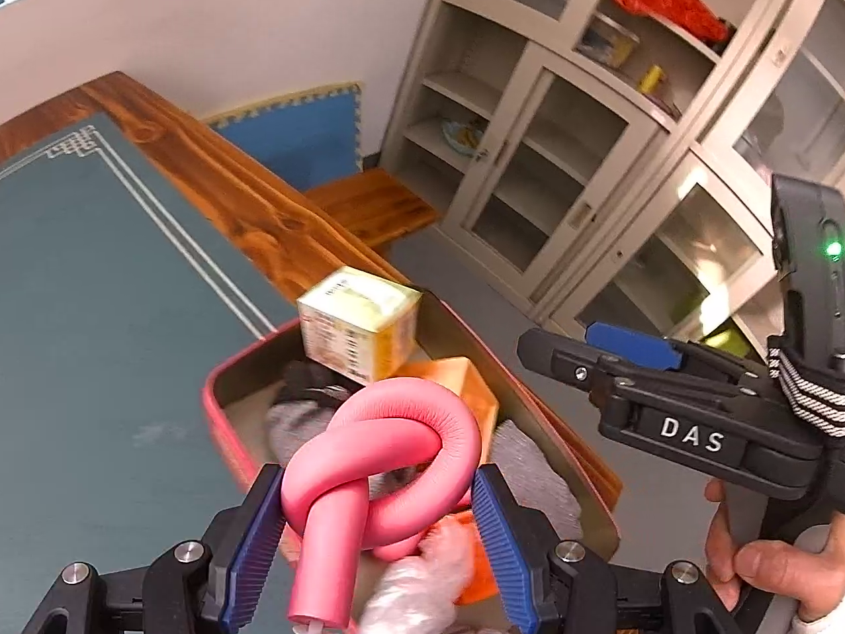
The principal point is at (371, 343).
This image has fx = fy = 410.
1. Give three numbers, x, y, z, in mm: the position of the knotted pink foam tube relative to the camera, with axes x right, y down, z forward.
(6, 17, 121)
